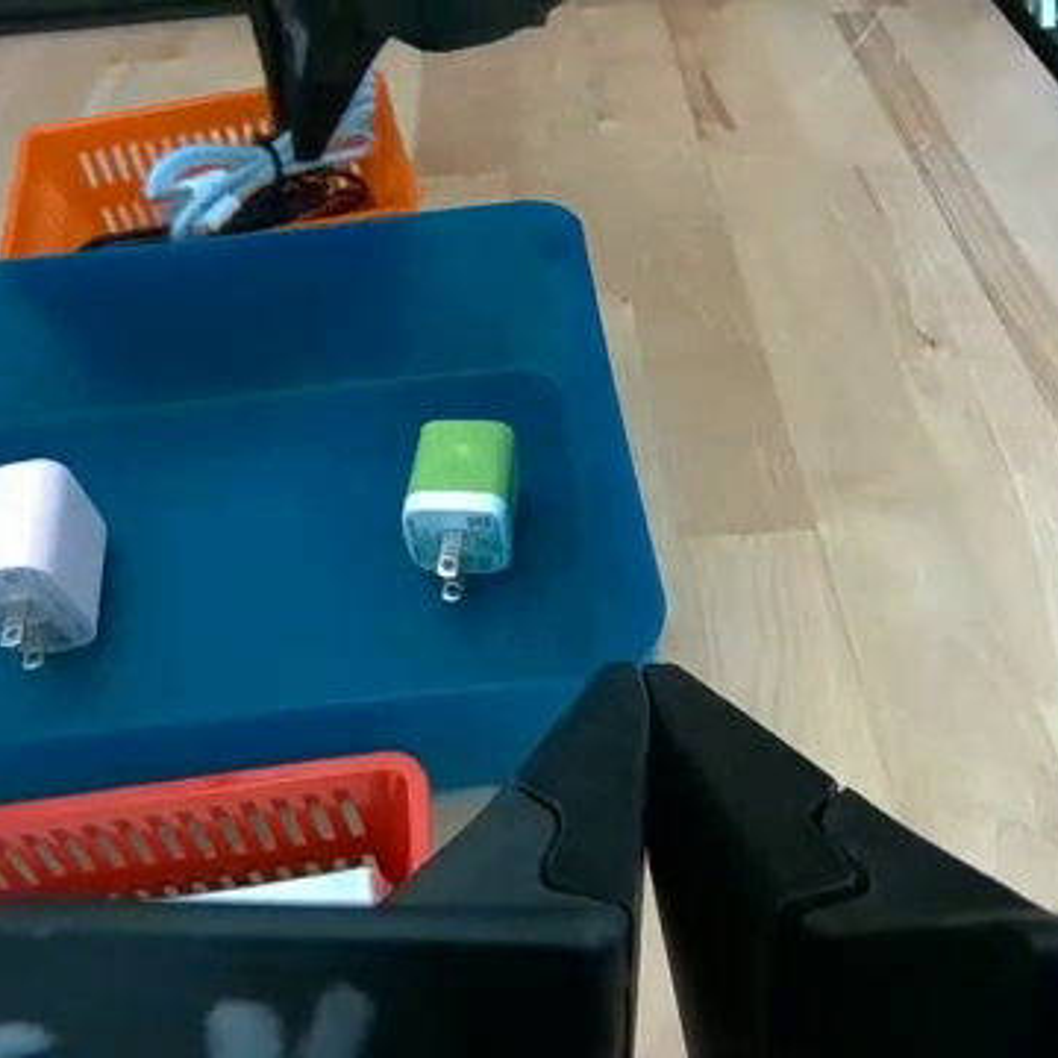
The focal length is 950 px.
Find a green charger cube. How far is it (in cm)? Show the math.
Location: (465, 474)
Endpoints: (459, 421), (459, 598)
Size in the image = 598 - 421 = 177 px
Actual size ≈ 5.6 cm
Depth = focal length * actual size / size in the image = 950 * 5.6 / 177 = 30.1 cm
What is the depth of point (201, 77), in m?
0.543
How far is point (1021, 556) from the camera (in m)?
0.301
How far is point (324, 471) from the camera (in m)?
0.342
